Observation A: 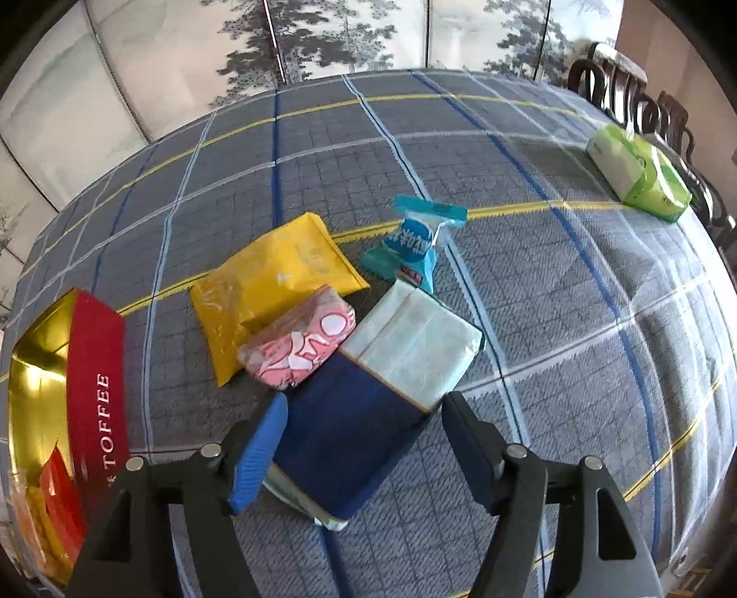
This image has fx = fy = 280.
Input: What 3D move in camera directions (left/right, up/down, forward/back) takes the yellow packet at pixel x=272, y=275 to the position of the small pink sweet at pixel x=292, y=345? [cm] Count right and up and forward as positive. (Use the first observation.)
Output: (+1.9, -3.3, -2.9)
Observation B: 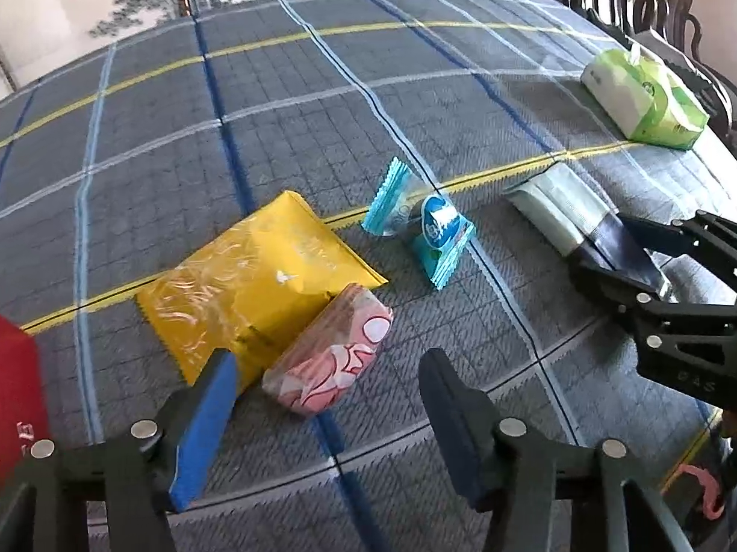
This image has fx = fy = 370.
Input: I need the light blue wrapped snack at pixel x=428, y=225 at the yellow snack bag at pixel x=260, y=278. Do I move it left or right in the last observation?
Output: left
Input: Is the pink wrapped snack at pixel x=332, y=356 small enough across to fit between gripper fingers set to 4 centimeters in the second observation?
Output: yes
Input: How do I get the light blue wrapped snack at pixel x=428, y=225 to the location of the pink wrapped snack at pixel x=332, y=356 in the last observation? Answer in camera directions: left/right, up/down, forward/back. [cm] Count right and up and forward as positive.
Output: (-4.3, -4.8, -3.9)
